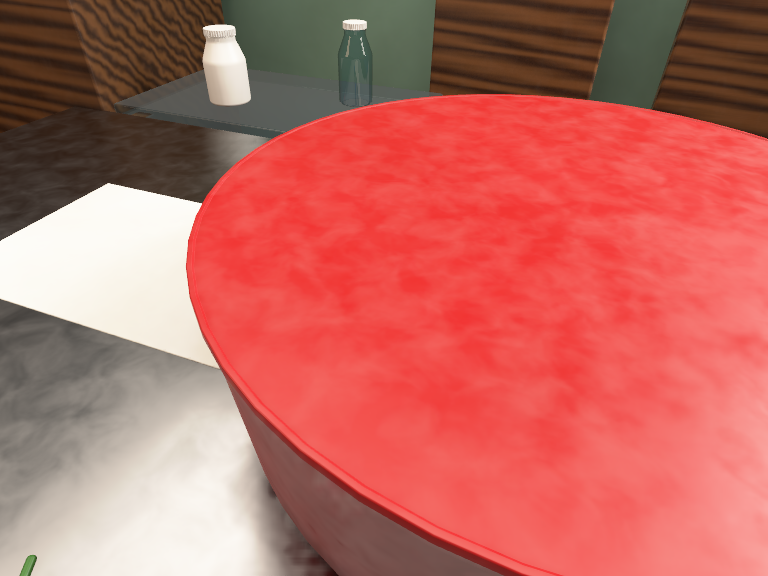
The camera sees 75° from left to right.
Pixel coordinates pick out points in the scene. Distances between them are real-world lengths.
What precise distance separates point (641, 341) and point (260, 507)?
392mm

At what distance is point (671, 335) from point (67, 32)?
159.8 centimetres

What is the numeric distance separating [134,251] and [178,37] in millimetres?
1119

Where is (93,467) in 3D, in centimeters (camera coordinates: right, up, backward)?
(-31.4, -19.4, -54.2)

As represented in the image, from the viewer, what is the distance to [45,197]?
1028mm

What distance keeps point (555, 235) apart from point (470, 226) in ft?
0.288

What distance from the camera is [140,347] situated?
68.9 centimetres

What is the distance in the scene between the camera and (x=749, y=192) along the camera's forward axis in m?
0.609

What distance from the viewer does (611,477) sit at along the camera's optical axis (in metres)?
0.300

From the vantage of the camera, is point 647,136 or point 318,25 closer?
point 647,136

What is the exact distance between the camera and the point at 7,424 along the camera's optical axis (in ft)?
1.917

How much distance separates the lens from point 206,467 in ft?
1.786

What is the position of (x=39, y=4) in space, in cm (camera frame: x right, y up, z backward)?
(-90.7, 74.6, -131.9)

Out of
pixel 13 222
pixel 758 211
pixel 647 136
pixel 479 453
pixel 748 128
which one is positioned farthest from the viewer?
pixel 748 128

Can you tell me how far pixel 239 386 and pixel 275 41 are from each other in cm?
187.9

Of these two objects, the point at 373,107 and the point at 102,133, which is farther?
the point at 102,133

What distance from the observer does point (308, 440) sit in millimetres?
316

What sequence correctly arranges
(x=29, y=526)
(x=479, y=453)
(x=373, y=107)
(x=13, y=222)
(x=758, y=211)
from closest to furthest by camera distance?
(x=479, y=453)
(x=29, y=526)
(x=758, y=211)
(x=373, y=107)
(x=13, y=222)

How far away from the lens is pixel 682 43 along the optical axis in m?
1.351

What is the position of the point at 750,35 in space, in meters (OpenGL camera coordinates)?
(0.944, 0.651, -1.291)

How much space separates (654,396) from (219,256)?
0.383 meters

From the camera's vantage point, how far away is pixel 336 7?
1.754 meters

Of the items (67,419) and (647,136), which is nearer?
(67,419)
